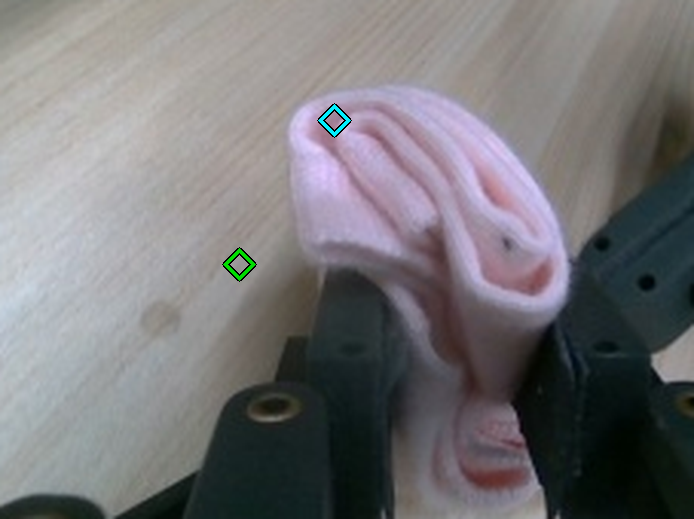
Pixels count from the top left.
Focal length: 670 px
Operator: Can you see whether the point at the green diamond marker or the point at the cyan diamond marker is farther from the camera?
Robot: point at the green diamond marker
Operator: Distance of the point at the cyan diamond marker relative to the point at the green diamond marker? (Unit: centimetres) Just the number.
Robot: 3.5
